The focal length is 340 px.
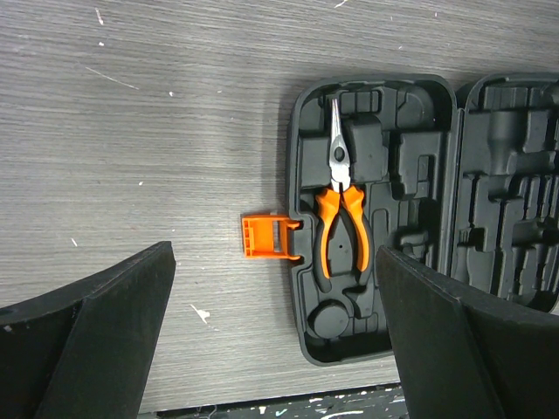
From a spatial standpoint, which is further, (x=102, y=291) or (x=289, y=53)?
(x=289, y=53)

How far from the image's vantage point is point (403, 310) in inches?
4.59

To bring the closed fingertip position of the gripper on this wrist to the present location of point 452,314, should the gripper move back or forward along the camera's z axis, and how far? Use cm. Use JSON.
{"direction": "back", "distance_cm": 6.5}

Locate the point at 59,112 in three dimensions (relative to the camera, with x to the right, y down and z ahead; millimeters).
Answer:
(-156, -71, 242)

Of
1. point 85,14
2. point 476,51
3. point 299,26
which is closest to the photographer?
point 85,14

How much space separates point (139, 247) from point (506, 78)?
1.111 feet

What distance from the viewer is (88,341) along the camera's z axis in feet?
0.268

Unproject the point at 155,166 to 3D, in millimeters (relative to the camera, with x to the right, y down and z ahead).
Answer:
(-96, -36, 266)

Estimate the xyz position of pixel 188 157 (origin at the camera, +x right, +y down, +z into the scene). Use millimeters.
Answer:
(-71, -43, 271)

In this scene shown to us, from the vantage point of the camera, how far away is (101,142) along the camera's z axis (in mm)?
254

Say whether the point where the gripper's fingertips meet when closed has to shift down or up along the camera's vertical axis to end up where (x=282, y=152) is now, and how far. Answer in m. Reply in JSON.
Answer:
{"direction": "up", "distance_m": 0.067}

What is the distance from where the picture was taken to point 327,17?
10.67 inches

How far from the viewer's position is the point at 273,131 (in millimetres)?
282

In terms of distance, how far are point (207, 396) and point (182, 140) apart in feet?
0.795

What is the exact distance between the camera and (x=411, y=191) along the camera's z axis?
0.297m

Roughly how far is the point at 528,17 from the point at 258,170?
0.951ft

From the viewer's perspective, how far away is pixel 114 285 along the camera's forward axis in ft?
0.310

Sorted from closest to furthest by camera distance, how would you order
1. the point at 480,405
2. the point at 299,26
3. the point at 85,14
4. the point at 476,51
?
the point at 480,405
the point at 85,14
the point at 299,26
the point at 476,51

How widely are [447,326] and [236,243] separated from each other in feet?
0.739

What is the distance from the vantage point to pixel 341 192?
0.285 metres

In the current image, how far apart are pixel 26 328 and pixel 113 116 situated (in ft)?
0.734

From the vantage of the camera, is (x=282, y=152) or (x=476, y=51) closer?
(x=282, y=152)

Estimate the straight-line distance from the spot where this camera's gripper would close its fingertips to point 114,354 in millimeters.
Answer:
73

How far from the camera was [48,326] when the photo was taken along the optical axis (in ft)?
0.222

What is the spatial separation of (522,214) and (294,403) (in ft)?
0.984

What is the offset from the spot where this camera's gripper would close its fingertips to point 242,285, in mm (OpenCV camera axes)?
(-29, 49, 158)
